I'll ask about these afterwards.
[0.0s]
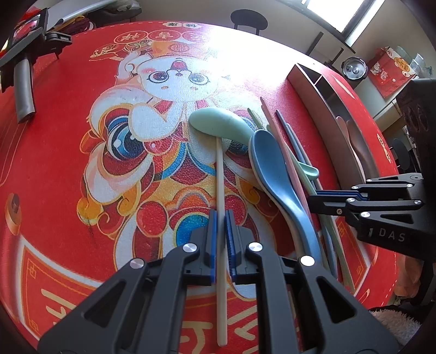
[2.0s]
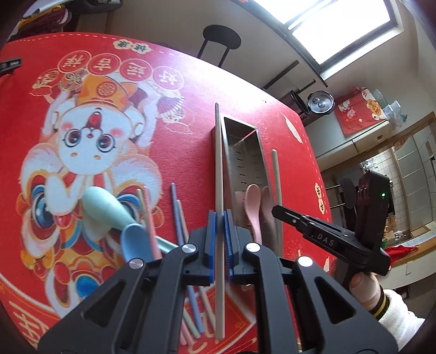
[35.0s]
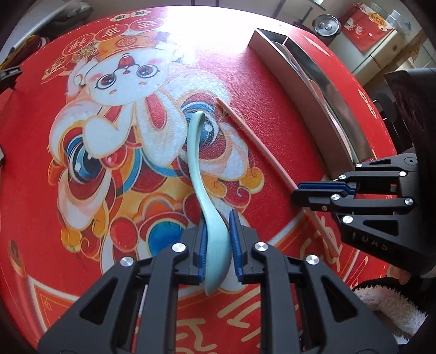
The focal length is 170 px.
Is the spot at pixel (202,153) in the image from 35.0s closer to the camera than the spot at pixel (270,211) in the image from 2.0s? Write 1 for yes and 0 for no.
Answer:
1
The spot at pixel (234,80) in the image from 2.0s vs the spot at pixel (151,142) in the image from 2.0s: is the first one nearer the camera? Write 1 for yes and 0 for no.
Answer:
0
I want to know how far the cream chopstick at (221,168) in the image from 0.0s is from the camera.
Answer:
14.8 cm
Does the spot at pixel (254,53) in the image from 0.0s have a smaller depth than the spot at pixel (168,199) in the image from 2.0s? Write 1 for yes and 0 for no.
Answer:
0
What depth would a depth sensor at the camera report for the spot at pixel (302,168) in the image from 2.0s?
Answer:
49.9 cm
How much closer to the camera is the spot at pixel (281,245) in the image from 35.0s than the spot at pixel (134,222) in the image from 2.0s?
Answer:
3.7 cm
